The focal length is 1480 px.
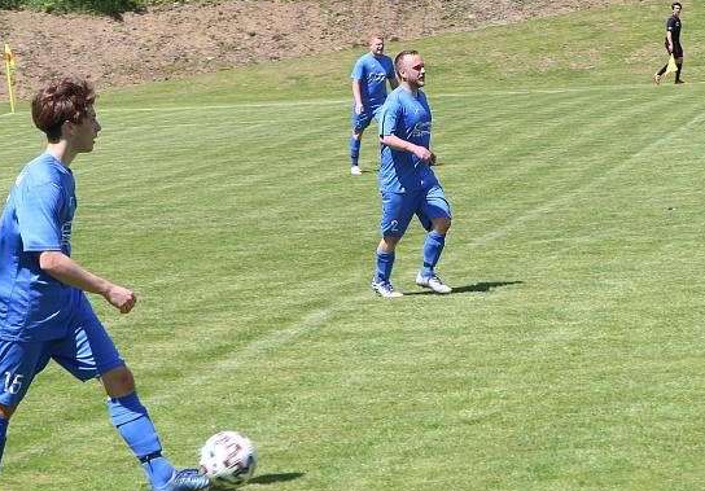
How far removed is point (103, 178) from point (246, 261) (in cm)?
1020

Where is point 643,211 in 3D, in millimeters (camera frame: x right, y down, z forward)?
(3601, -416, 18540)

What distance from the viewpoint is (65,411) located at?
32.5 feet

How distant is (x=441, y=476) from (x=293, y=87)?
4390cm

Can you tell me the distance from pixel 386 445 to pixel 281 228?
10.6 meters

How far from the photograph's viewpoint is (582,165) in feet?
78.1

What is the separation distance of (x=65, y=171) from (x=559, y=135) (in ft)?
71.5

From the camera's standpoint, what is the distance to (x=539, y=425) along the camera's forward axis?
28.8 ft

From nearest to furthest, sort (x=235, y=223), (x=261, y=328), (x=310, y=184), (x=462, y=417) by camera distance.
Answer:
(x=462, y=417)
(x=261, y=328)
(x=235, y=223)
(x=310, y=184)

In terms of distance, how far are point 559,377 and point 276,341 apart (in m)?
2.81

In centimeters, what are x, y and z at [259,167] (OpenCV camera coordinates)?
(-162, -136, 2597)

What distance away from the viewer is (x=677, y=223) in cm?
1740

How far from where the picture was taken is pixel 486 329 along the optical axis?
12014mm

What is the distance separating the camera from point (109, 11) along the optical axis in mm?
63200

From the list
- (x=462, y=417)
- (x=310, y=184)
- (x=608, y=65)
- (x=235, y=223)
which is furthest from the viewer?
(x=608, y=65)

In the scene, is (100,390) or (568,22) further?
(568,22)

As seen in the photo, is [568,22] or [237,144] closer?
[237,144]

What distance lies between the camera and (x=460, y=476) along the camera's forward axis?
7.79 metres

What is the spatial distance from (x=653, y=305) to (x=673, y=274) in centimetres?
158

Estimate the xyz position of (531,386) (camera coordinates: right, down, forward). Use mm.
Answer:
(1182, 931, 9817)

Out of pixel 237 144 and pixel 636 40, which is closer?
pixel 237 144

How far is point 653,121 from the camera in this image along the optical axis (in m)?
30.4

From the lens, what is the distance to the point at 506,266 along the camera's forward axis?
50.4 feet
